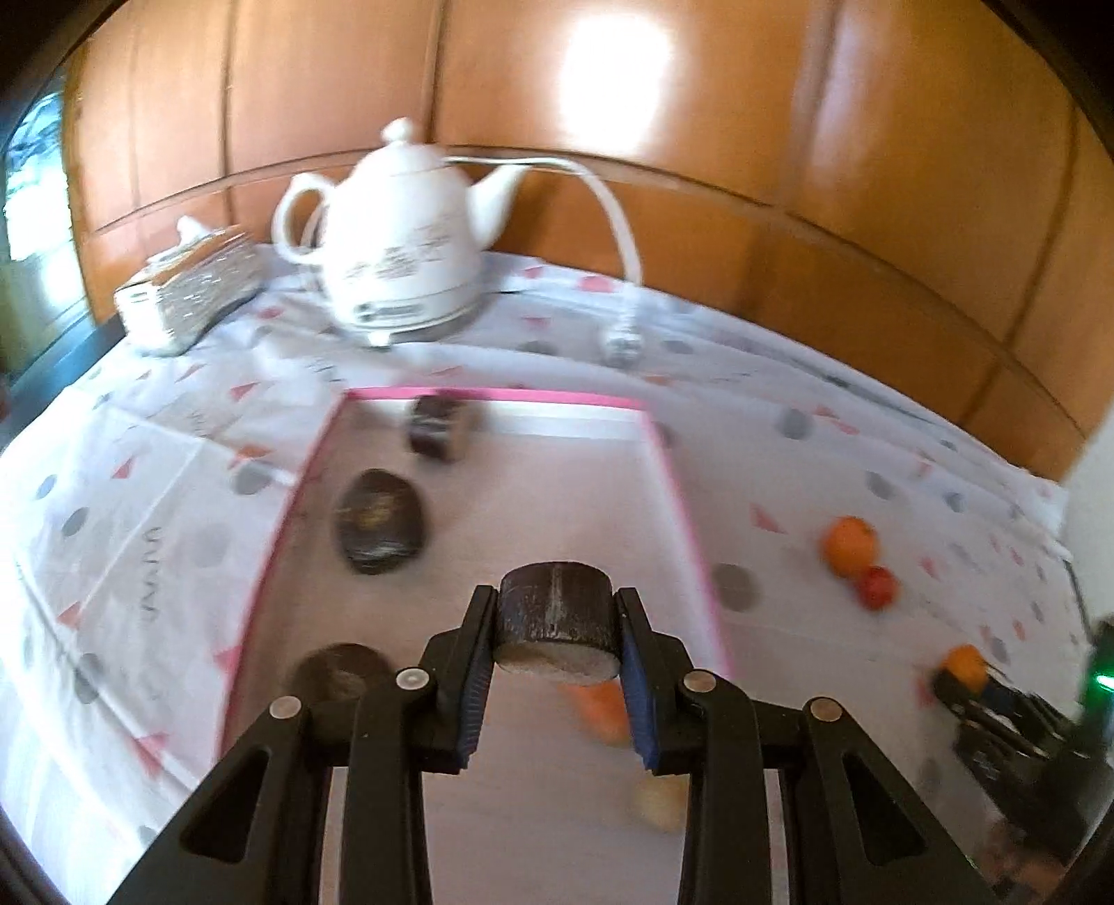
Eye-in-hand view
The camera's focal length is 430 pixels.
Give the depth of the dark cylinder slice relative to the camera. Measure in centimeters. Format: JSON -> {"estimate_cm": 9.7}
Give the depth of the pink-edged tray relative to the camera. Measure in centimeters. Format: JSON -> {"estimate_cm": 19.8}
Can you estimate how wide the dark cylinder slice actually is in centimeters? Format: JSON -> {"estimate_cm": 3.0}
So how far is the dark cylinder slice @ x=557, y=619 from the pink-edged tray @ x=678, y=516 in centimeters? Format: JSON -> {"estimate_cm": 11.8}
